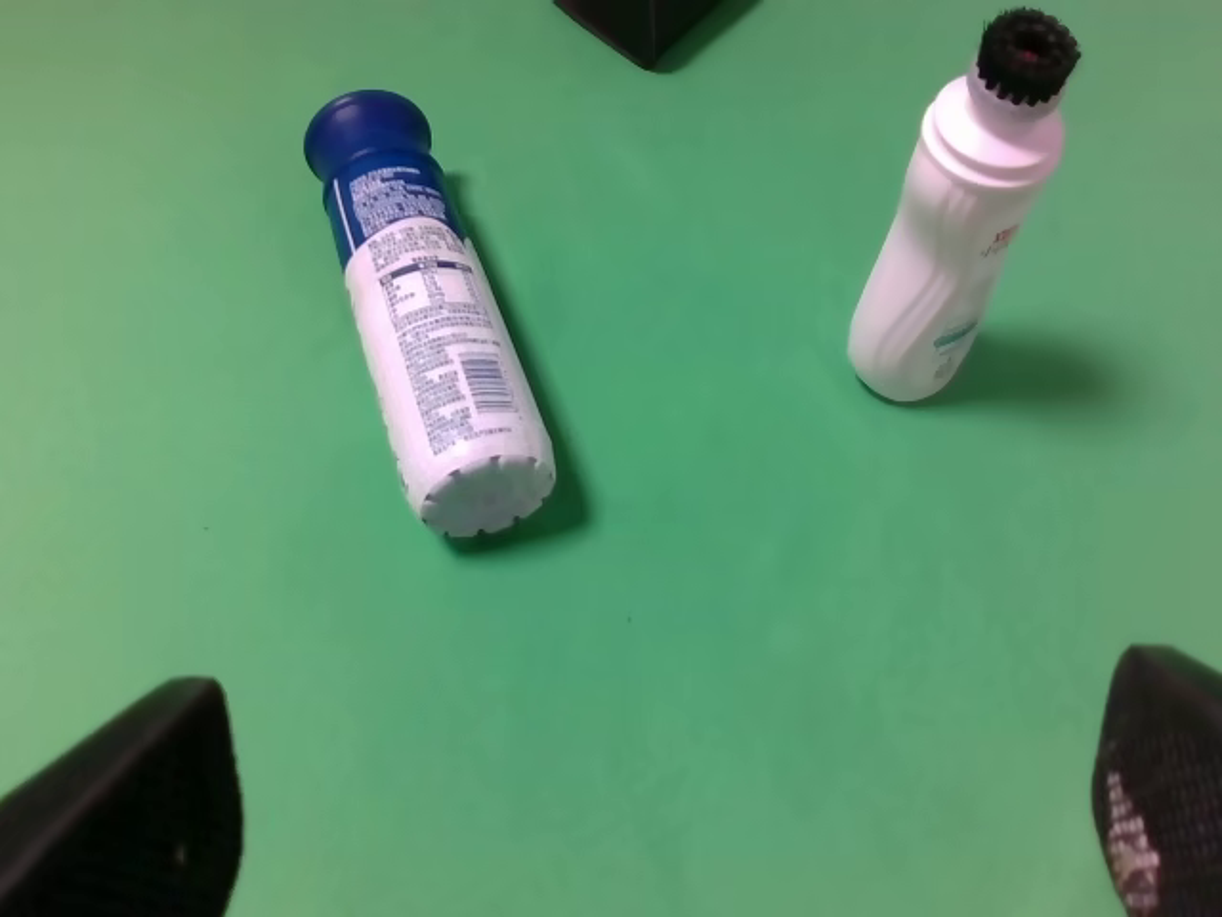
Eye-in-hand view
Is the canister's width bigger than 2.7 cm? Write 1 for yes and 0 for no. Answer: 1
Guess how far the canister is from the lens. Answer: 37.6 cm
